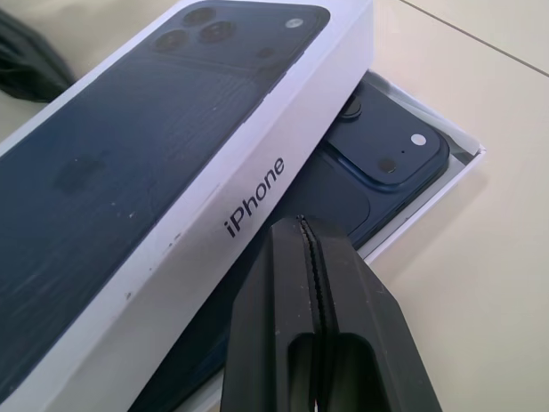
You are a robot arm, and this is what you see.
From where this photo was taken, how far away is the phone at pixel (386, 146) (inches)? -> 5.3 inches
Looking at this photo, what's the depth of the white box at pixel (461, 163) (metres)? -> 0.146 metres
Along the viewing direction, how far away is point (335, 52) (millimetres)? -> 113 millimetres
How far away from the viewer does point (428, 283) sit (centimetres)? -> 13.1 centimetres
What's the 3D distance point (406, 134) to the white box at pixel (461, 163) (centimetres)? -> 2.9 centimetres
